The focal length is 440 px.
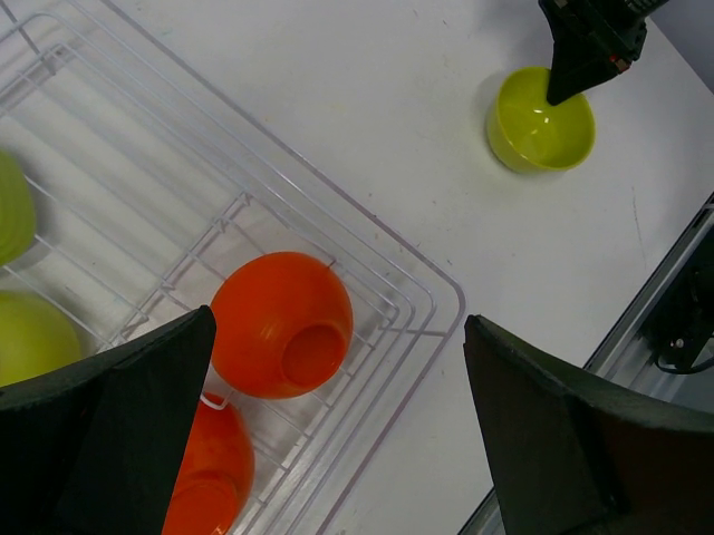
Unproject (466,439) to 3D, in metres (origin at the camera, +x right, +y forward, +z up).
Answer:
(0.105, 0.410, -0.160)

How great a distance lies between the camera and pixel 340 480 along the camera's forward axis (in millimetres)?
375

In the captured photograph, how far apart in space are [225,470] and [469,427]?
0.239 metres

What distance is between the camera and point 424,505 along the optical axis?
15.36 inches

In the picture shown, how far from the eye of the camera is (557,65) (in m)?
0.423

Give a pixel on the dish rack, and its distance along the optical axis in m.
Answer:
[145,156], 0.377 m

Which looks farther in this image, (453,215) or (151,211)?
(453,215)

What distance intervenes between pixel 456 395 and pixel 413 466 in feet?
0.251

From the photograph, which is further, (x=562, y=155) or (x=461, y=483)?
(x=562, y=155)

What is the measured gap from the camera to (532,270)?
45.9cm

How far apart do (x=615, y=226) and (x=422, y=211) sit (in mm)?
240

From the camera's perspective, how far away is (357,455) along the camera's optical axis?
38.2 centimetres

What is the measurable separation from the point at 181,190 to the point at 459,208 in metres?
0.267

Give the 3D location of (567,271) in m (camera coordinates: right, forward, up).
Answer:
(0.229, 0.470, -0.001)

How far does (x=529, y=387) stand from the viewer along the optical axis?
3.64 inches

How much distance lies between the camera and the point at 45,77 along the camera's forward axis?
366 millimetres

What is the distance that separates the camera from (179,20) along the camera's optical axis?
1.325 ft
